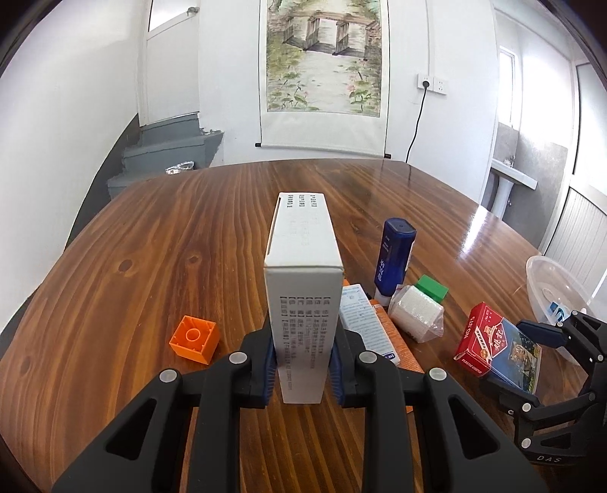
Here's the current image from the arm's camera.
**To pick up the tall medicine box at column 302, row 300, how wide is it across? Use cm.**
Around 2.3 cm

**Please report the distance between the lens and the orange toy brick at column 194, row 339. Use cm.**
Around 16.8 cm

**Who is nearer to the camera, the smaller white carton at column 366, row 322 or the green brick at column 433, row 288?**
The smaller white carton

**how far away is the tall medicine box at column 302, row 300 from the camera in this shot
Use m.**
Around 0.070 m

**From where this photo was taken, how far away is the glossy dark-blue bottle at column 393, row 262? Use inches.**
Around 7.2 in

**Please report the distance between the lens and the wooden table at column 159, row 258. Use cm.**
Around 27.7 cm

